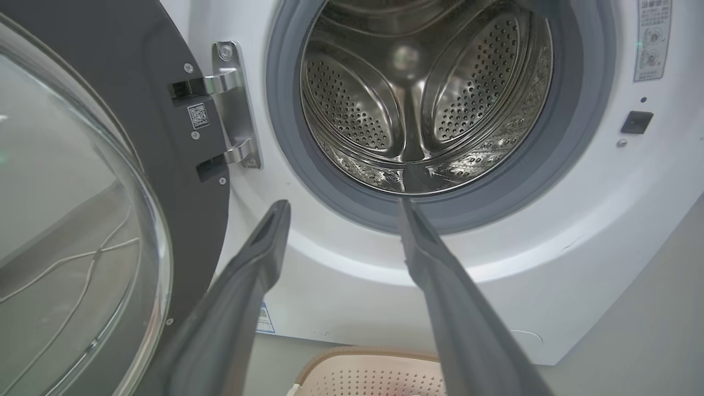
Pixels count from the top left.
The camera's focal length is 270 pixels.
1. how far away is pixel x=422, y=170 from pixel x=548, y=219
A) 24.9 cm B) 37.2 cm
B) 37.2 cm
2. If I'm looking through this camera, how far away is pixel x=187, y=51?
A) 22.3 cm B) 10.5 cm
A) 22.3 cm
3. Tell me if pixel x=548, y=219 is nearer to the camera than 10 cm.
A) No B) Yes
A) No
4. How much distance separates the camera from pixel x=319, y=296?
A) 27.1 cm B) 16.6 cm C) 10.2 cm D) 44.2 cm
D) 44.2 cm
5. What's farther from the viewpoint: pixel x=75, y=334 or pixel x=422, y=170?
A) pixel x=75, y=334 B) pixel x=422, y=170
B) pixel x=422, y=170
